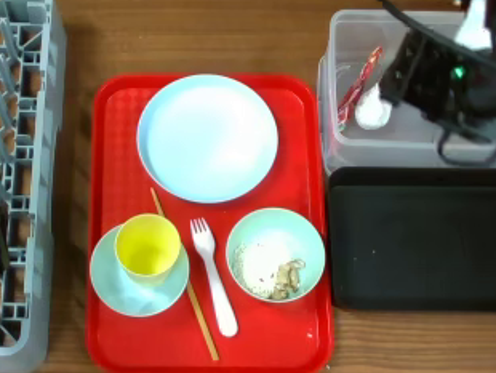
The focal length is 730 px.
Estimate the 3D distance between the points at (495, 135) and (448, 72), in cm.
8.3
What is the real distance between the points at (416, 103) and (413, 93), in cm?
0.9
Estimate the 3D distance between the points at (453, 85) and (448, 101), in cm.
1.8
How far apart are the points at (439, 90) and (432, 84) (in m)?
0.013
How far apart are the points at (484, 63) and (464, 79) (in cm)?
2.6
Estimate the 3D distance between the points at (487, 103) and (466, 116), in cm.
4.8
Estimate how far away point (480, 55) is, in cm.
59.8
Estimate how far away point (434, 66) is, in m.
0.647
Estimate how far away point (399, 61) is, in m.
0.664
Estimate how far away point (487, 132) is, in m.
0.662
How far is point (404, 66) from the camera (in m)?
0.664
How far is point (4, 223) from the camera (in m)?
0.720
